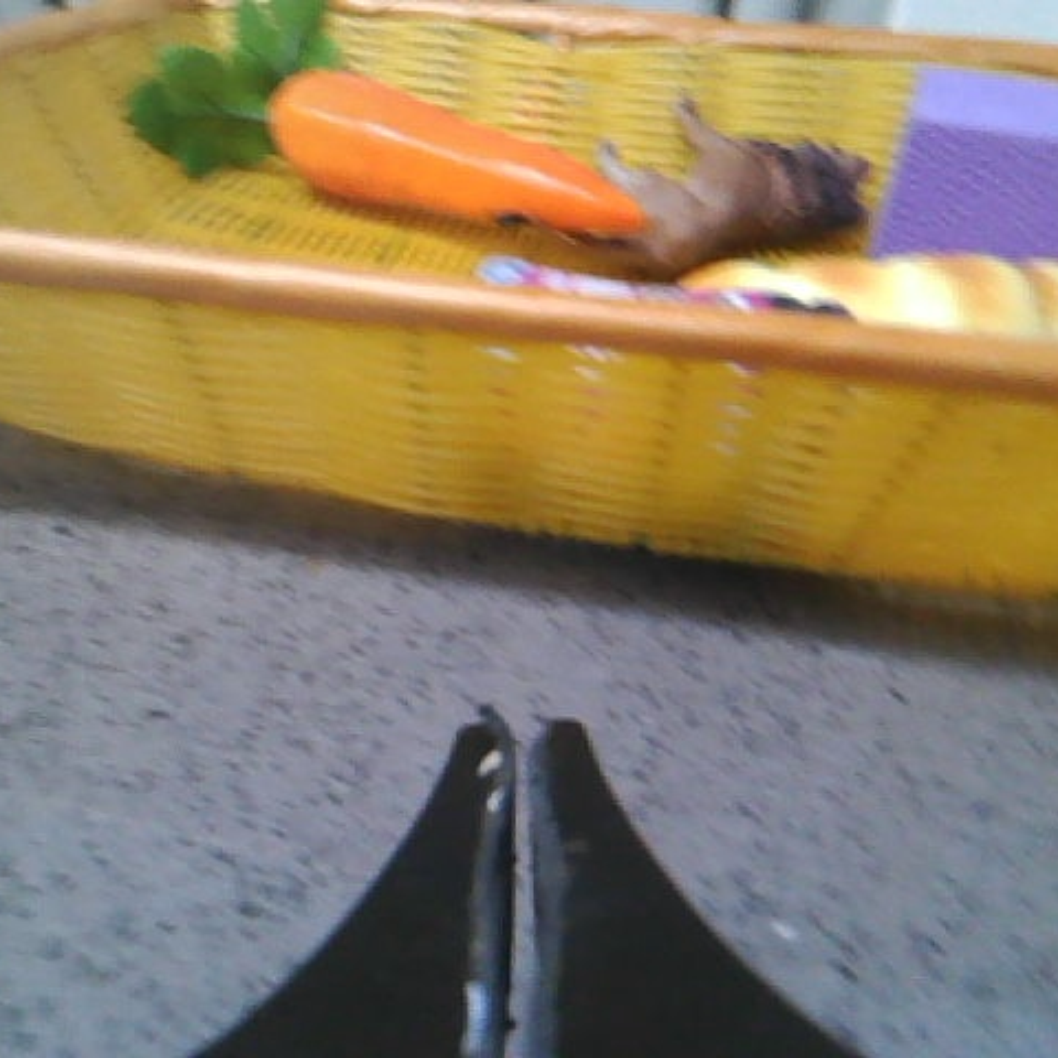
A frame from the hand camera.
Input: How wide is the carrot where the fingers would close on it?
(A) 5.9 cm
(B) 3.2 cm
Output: B
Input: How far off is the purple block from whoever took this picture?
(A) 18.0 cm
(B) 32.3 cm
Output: B
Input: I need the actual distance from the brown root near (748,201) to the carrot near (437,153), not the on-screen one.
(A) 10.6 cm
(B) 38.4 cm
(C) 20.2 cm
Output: A
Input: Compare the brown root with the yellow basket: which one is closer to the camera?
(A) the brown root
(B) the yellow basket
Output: B
